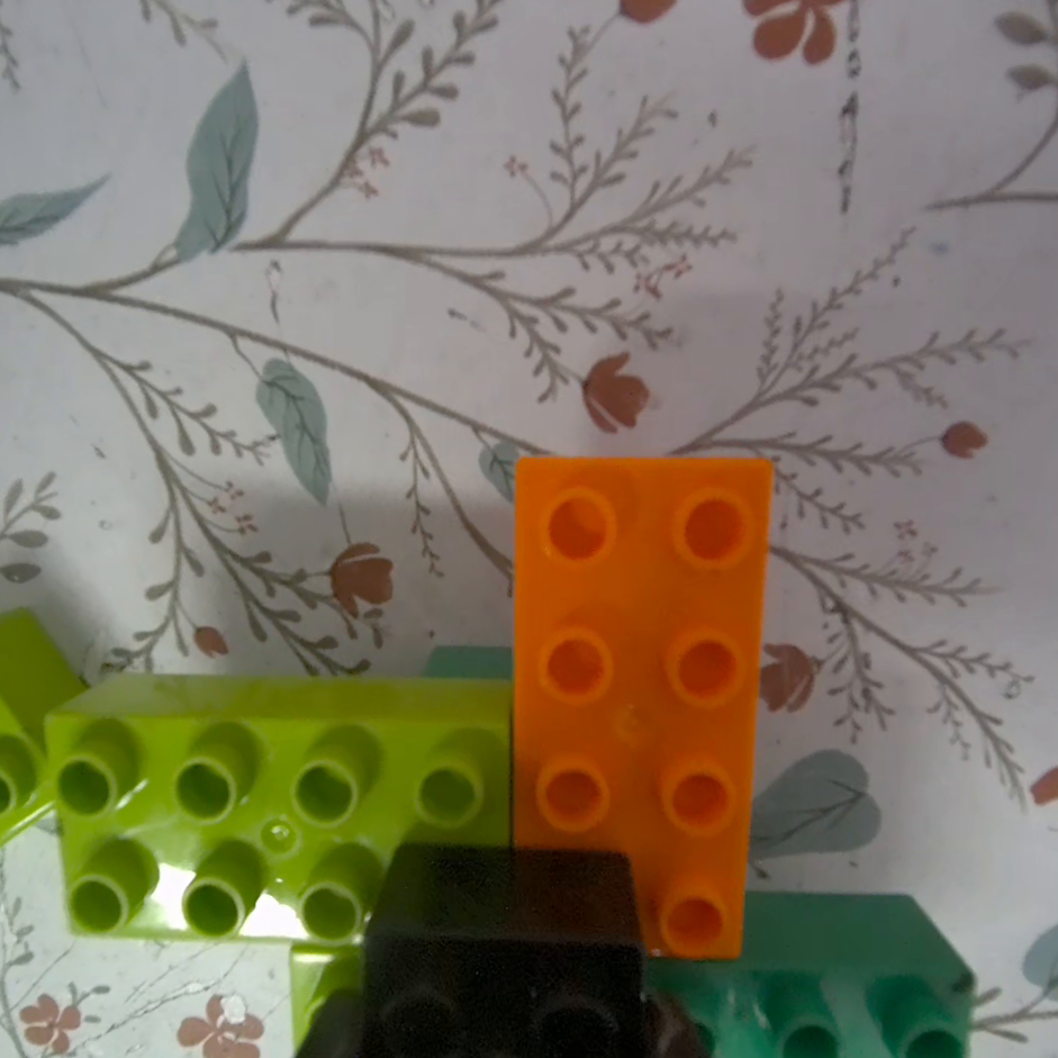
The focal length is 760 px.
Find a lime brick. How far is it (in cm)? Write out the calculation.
Location: (274, 804)
Edge pixels: (55, 806), (507, 813)
Size in the image = √((507 − 55)² + (813 − 806)²) = 452 px
True size ≈ 6.1 cm
Depth = focal length × true size ÷ size in the image = 760 × 6.1 ÷ 452 = 10.3 cm
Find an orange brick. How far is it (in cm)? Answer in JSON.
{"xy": [643, 675], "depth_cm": 9.7}
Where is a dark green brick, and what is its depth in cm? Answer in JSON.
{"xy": [834, 1027], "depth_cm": 10.5}
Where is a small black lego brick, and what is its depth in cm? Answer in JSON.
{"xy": [508, 922], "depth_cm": 8.4}
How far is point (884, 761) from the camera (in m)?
0.139
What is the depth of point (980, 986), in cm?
14.6
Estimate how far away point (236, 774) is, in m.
0.100
